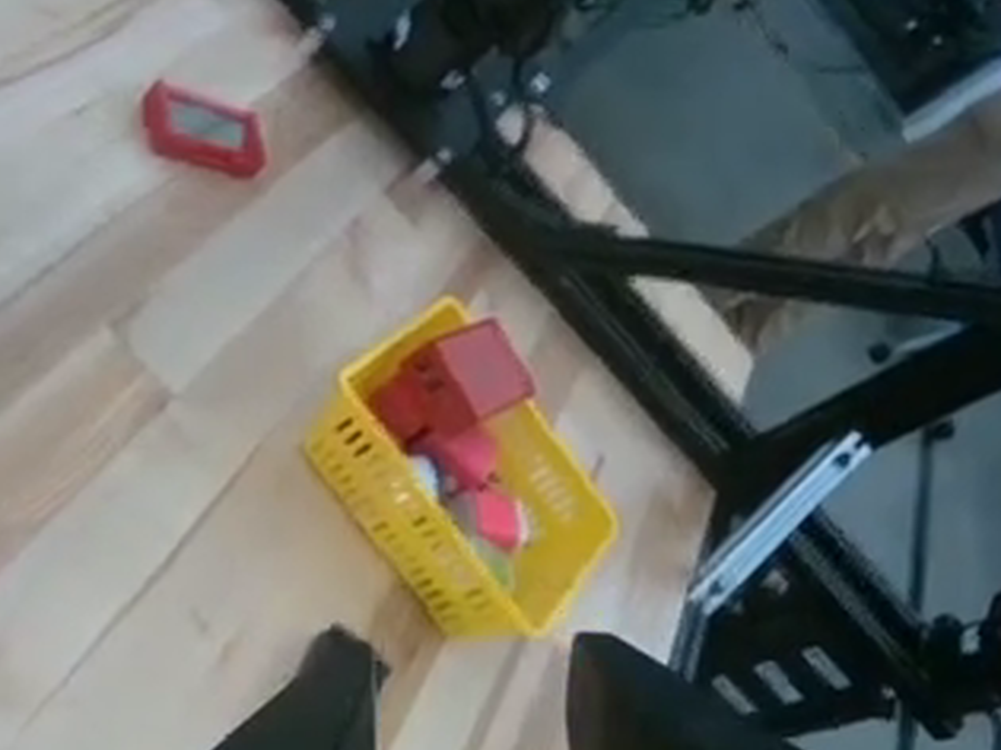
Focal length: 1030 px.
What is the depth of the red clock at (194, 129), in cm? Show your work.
True size: about 6.8 cm
Edges: (145, 113), (266, 153)
Size in pixels = sqrt((266 - 145)^2 + (153 - 113)^2) = 127 px
Distance = focal length * true size / size in pixels = 1030 * 6.8 / 127 = 55.1 cm
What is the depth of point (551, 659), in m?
0.563
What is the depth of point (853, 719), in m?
0.812
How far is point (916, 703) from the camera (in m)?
0.785
